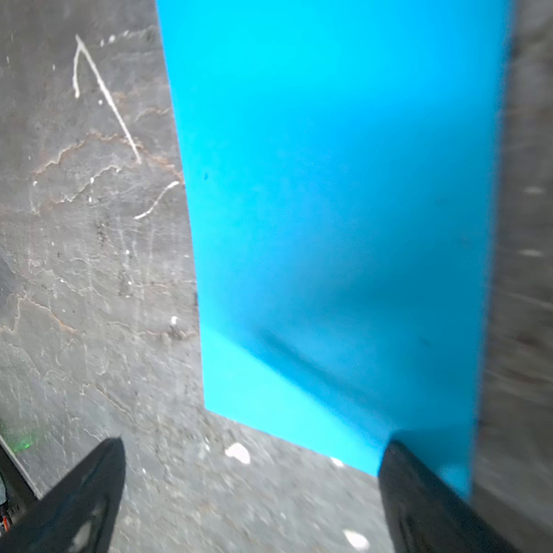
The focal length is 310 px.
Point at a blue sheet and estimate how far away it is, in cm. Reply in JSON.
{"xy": [337, 104], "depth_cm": 8.9}
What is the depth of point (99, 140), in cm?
15.1
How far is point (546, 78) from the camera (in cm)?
6.6
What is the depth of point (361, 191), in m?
0.089
